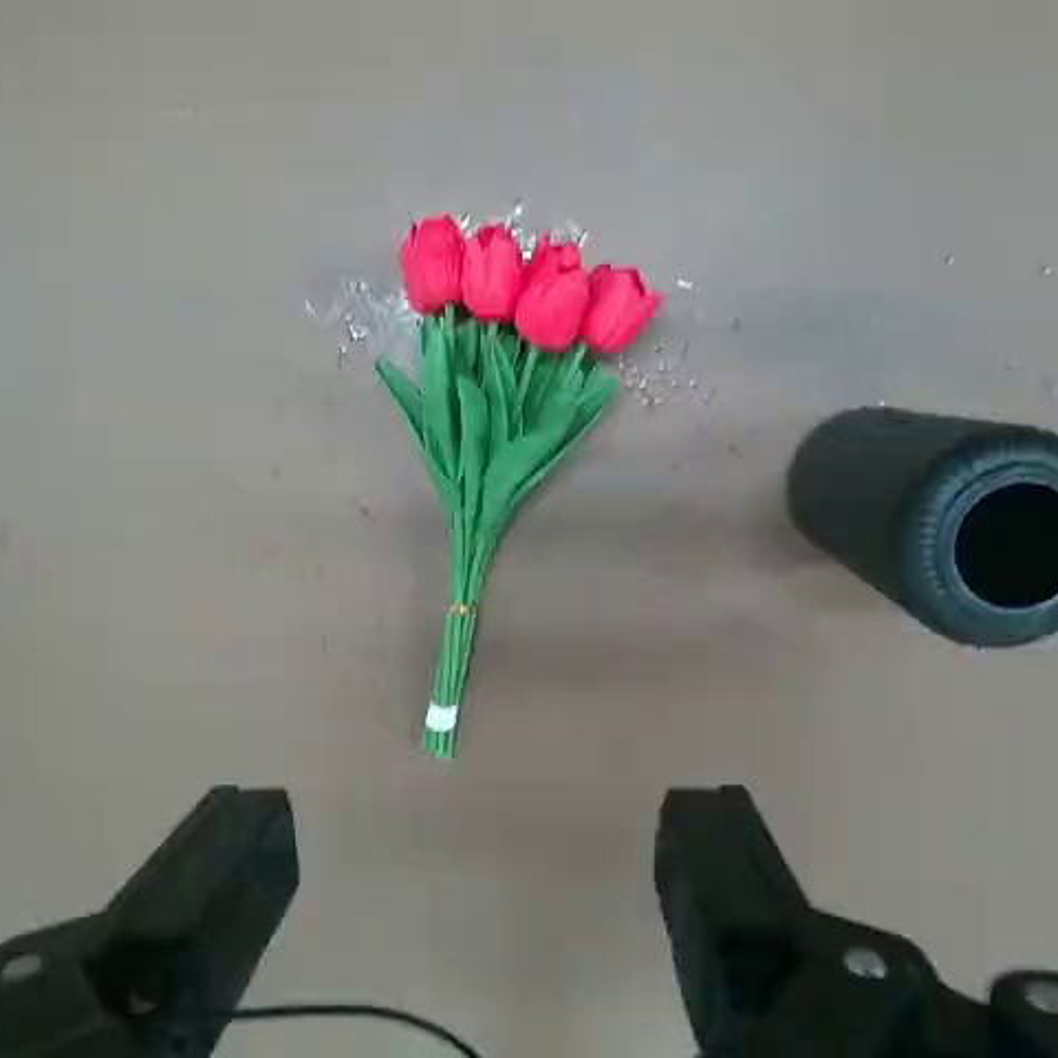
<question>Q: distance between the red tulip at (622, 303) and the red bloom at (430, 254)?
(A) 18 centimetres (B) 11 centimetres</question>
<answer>B</answer>
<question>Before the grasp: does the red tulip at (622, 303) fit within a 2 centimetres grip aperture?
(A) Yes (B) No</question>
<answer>B</answer>
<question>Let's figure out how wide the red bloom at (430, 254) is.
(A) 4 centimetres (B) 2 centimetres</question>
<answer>A</answer>
